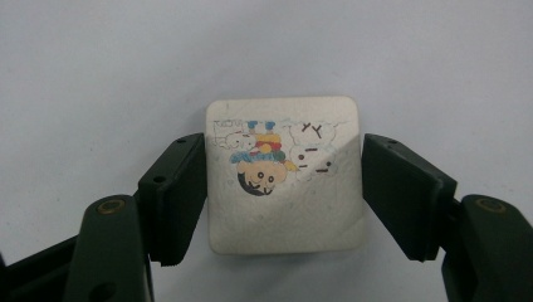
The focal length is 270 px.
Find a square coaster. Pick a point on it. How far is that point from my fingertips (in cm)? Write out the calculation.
Where the fingertips would meet: at (289, 169), depth ~ 11.4 cm
Square coaster: at (283, 145), depth ~ 9.2 cm
Forward = object depth - fingertip depth = 9.2 - 11.4 = -2.2 cm
Right of the fingertips ~ -0.4 cm
Down from the fingertips ~ -0.9 cm
Total distance = sqrt(forward**2 + right**2 + down**2) = sqrt((-2.2)**2 + (-0.4)**2 + (-0.9)**2) = 2.4 cm
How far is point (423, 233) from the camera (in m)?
0.070
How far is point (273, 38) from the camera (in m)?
0.116
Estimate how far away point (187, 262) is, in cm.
11.1
